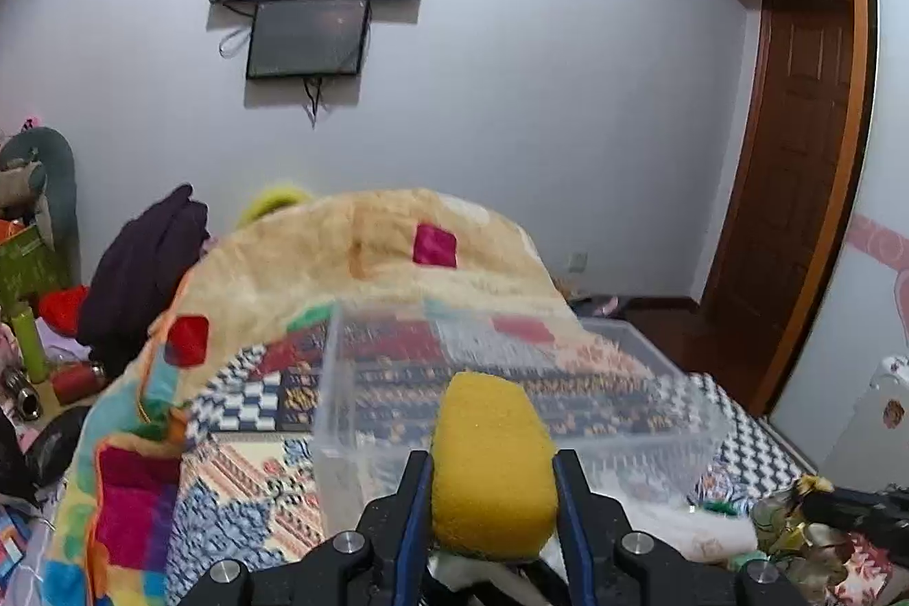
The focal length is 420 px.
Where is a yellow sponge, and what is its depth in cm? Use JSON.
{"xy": [492, 500], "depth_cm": 10.1}
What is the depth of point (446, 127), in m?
1.383
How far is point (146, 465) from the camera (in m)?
0.328
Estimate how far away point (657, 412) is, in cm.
32.3
